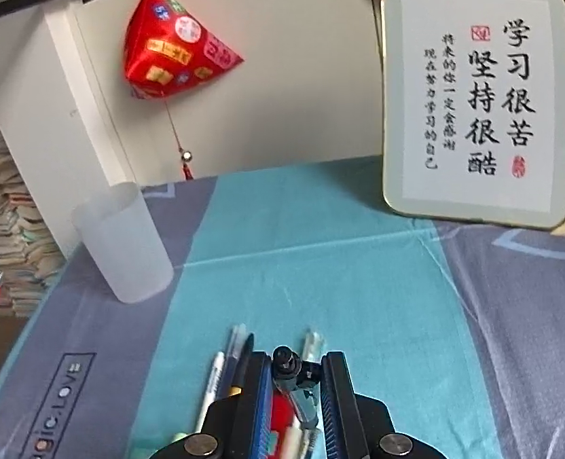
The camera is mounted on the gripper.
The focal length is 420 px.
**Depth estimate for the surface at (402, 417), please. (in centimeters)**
23.8

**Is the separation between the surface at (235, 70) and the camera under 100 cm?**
Yes

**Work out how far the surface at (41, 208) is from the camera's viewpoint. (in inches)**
33.6

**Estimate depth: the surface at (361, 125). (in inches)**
28.3

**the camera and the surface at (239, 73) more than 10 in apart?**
Yes

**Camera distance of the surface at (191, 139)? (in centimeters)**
77.8

